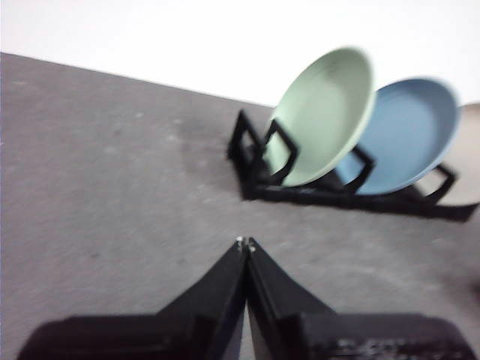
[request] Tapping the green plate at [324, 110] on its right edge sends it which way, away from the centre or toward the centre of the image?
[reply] Toward the centre.
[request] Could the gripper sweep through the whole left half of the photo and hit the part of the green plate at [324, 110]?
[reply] No.
